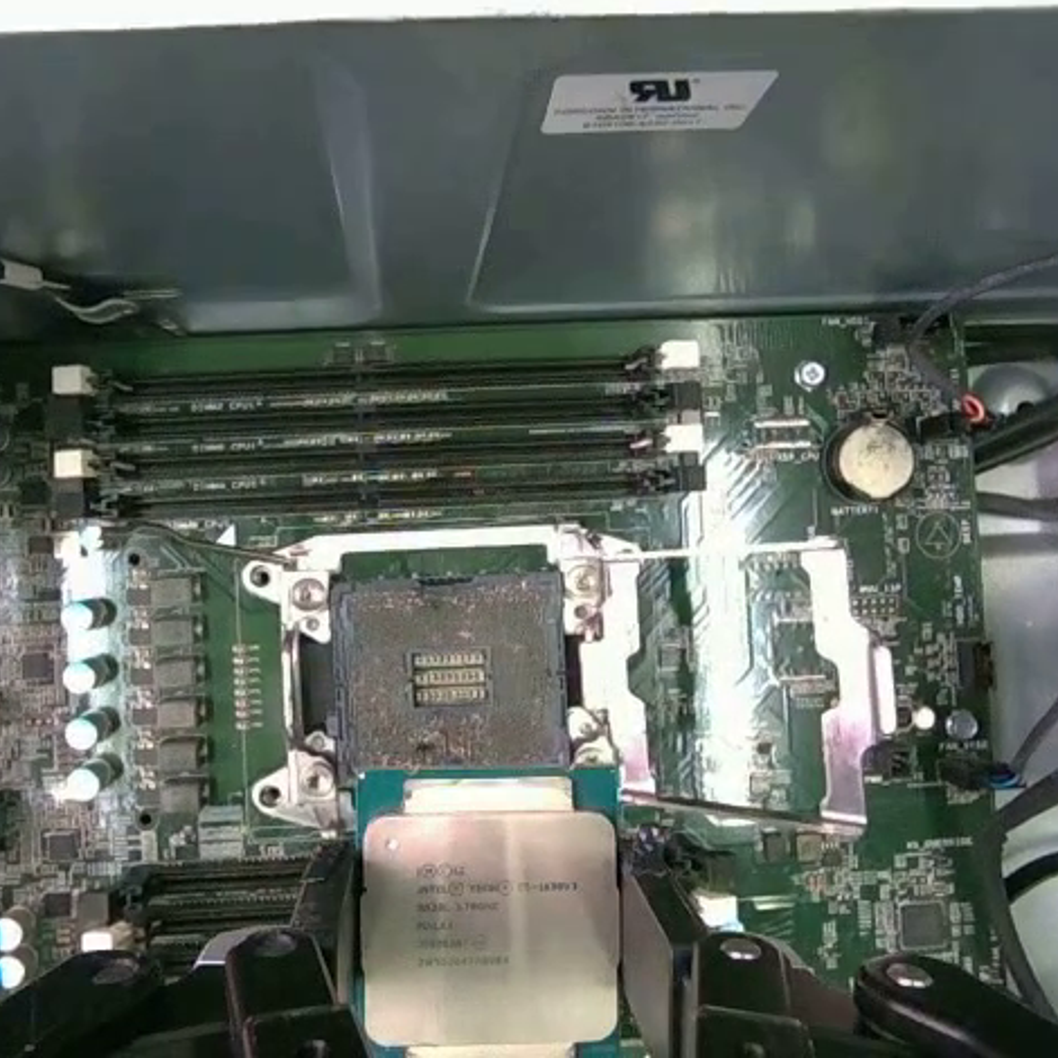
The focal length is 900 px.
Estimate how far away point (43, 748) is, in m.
0.228
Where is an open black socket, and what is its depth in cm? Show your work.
Position in the image: (440, 680)
Edges: (334, 679), (565, 667)
Span in the image = √((565 - 334)² + (679 - 667)²) = 231 px
Physical span ≈ 5.9 cm
Depth = focal length · physical span / span in the image = 900 · 5.9 / 231 = 23.0 cm
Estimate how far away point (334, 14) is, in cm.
8.3
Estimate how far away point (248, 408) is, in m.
0.231
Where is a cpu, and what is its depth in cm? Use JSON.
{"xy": [489, 912], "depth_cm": 14.8}
